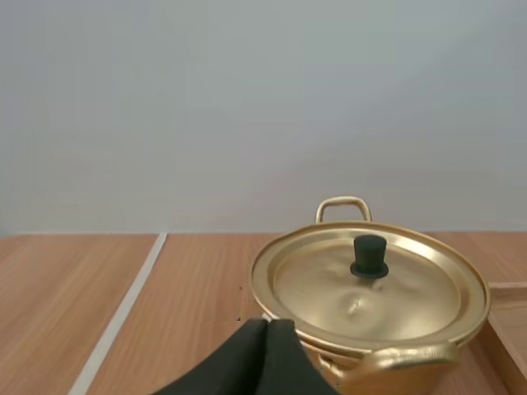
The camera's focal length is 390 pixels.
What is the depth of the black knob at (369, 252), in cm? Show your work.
True size: about 3.0 cm
Endpoints: (369, 235), (369, 278)
Size in pixels = 278 - 235 = 43 px
Depth = focal length * true size / size in pixels = 390 * 3.0 / 43 = 27.2 cm
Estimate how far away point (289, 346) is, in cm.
10.0
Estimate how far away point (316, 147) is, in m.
0.445
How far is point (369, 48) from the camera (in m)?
0.395
